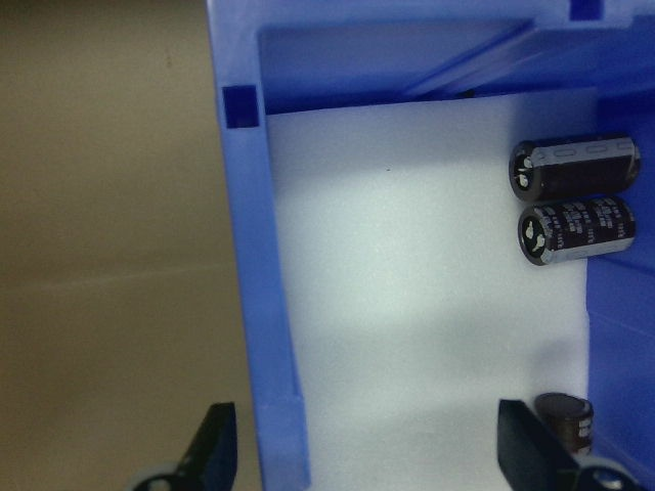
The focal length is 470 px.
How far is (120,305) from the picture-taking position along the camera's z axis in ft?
0.840

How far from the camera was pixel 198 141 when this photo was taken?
9.81 inches

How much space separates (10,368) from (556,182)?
0.969 ft

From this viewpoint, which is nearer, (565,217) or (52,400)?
(565,217)

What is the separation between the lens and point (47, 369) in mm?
257

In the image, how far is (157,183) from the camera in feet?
0.818

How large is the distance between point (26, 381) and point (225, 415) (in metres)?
0.180

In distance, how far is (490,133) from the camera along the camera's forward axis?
23.9 centimetres

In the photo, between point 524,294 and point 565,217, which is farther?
point 524,294

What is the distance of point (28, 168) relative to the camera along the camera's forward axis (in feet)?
0.788

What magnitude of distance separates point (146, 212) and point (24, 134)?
7.0 cm

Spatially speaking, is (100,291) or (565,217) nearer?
(565,217)

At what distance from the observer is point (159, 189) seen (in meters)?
0.250

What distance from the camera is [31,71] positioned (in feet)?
0.767

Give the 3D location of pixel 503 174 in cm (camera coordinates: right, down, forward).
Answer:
(8.8, -3.6, 24.2)

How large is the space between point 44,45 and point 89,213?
0.279 ft

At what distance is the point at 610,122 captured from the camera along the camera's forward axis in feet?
0.767

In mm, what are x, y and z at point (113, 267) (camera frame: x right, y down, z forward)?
(-117, 12, 253)

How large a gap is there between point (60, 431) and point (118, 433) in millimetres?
31

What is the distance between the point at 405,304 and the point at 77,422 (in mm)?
194

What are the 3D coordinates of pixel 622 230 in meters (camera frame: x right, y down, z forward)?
(0.137, -0.007, 0.223)
